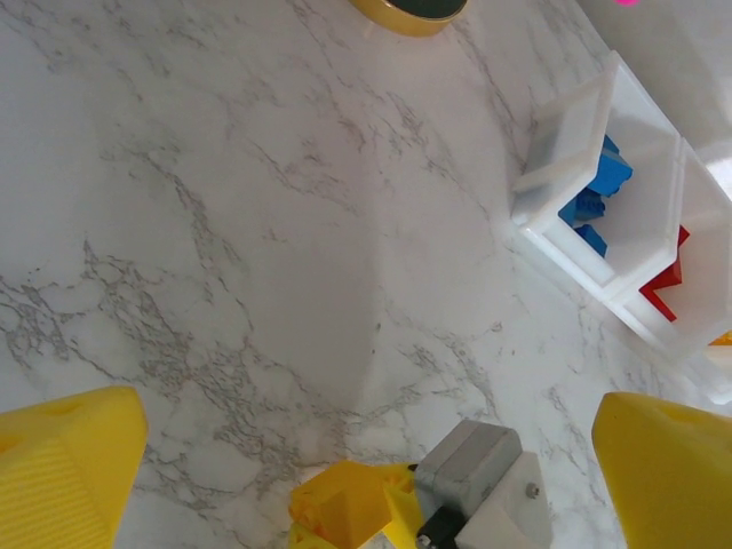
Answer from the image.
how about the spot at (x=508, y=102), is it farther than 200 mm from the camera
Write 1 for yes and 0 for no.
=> 1
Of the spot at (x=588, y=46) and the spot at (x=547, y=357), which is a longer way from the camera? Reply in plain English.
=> Of the pair the spot at (x=588, y=46) and the spot at (x=547, y=357), the one farther out is the spot at (x=588, y=46).
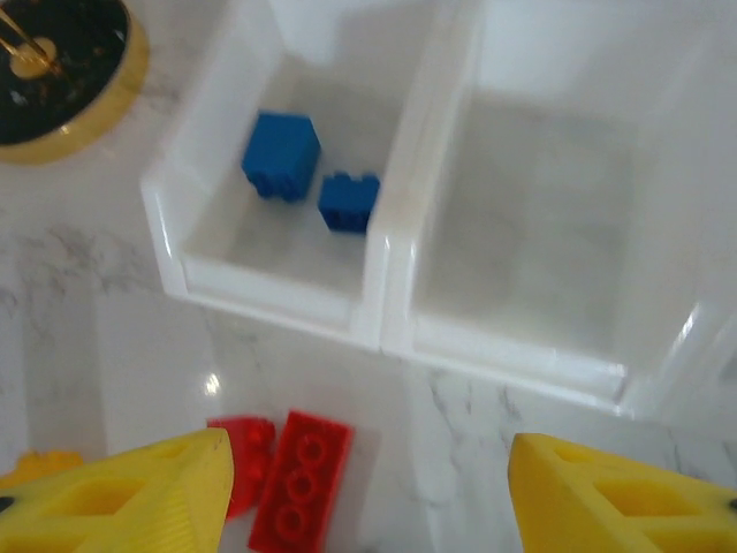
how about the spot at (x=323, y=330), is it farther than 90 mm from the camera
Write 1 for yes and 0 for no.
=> 1
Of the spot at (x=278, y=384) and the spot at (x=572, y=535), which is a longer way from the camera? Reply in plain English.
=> Of the pair the spot at (x=278, y=384) and the spot at (x=572, y=535), the one farther out is the spot at (x=278, y=384).
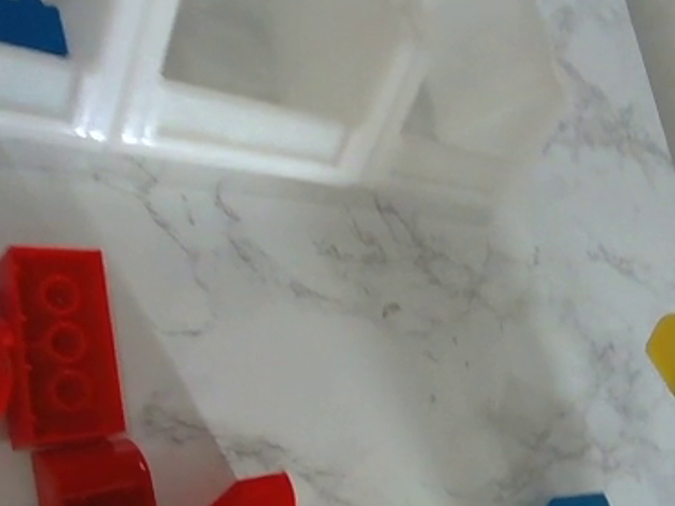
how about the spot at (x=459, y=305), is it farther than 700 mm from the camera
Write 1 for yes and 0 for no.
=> 0
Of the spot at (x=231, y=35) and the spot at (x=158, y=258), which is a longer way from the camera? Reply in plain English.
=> Of the pair the spot at (x=231, y=35) and the spot at (x=158, y=258), the one farther out is the spot at (x=231, y=35).
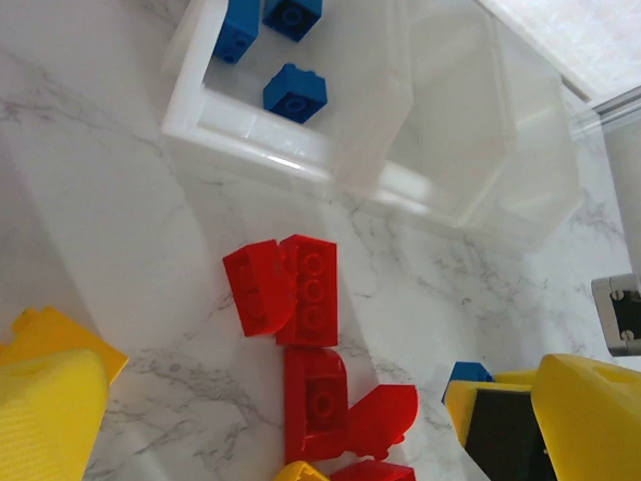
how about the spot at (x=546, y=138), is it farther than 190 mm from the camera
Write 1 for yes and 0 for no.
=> 1
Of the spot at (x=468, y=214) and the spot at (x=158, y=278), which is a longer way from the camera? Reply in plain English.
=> Of the pair the spot at (x=468, y=214) and the spot at (x=158, y=278), the one farther out is the spot at (x=468, y=214).
